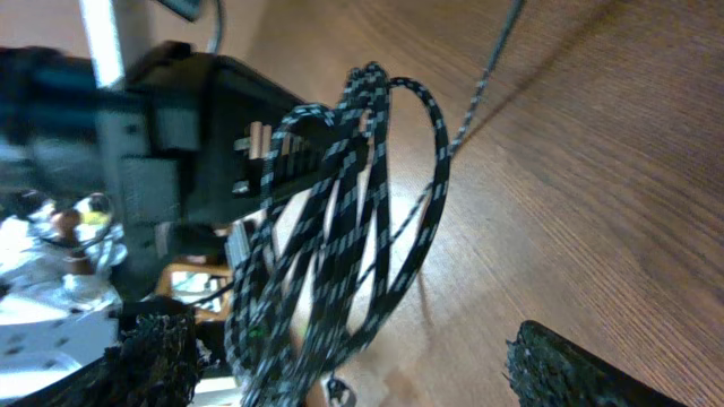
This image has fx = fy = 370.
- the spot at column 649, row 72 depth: 188 millimetres
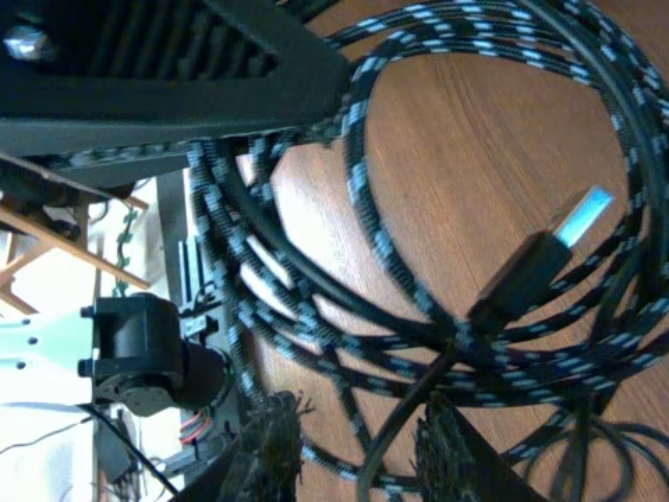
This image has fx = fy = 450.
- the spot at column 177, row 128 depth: 101 millimetres
